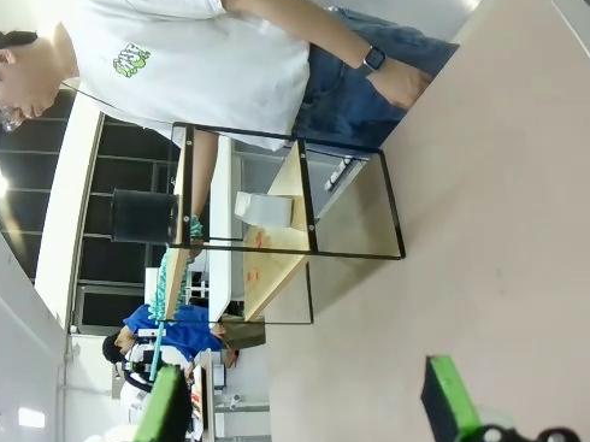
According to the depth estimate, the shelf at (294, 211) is 66.3 centimeters from the camera.
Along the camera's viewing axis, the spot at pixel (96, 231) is 545.8 centimeters out.
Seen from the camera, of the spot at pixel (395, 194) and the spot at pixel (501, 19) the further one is the spot at pixel (395, 194).
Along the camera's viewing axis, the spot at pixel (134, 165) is 582.4 centimeters out.
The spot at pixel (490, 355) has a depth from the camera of 45.2 centimeters.
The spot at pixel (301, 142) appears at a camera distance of 67.6 centimeters.
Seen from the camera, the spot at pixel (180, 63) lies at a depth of 71.5 centimeters.
